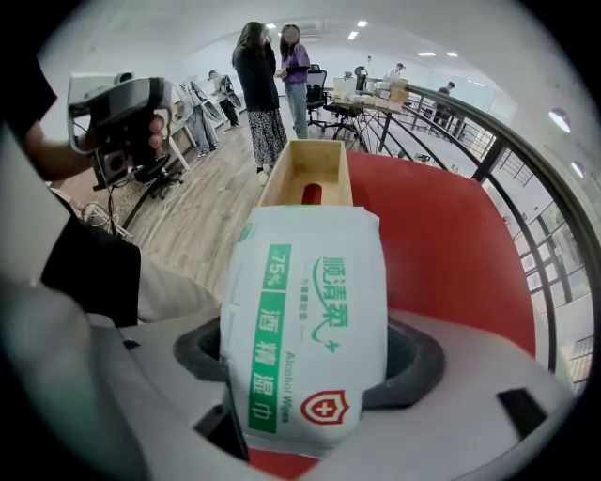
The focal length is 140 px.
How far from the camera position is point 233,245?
114.1 cm

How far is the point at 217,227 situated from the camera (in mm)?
1251

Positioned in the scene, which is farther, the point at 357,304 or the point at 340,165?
the point at 340,165

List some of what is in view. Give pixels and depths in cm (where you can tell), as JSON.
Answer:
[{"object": "packet", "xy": [305, 320]}, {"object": "open wooden container", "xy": [277, 183], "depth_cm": 22.6}, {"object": "black railing", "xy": [488, 161]}]

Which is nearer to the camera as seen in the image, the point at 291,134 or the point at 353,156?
the point at 353,156

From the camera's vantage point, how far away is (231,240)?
3.843 ft

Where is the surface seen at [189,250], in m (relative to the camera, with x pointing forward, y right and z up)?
(1.138, -1.061, -0.139)

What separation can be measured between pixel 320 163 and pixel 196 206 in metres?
1.724

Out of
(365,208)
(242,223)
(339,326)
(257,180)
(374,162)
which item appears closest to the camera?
(339,326)

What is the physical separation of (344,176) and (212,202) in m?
1.659

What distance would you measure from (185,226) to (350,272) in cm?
177.1

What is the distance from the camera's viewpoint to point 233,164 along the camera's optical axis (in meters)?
1.859

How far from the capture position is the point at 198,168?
6.376 ft

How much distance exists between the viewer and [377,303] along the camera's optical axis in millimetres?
65

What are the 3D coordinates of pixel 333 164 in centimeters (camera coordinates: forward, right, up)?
(30.4, 7.8, 16.6)

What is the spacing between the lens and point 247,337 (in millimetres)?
61

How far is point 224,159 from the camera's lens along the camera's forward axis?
1999 mm

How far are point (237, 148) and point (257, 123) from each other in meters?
1.354
